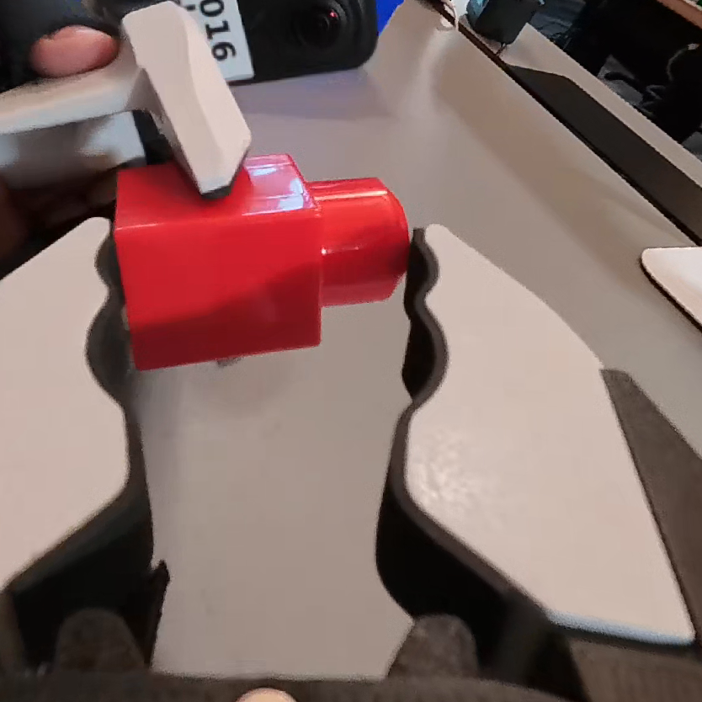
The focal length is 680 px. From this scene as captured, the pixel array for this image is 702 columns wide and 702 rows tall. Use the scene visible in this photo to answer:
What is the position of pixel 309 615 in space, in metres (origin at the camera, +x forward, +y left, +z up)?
(0.202, 0.014, -0.072)

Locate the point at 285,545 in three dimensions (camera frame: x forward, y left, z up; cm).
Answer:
(21.3, 2.2, -5.7)

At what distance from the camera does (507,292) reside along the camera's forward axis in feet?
0.364

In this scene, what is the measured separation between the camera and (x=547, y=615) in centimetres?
6.9

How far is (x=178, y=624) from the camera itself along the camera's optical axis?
0.600ft

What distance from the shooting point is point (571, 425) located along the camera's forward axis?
0.089 m

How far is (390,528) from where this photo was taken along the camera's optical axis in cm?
8.1

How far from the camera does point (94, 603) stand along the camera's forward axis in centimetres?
7.3

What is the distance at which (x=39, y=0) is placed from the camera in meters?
0.147

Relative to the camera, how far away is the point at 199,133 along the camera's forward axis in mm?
121

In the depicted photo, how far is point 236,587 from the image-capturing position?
197 mm
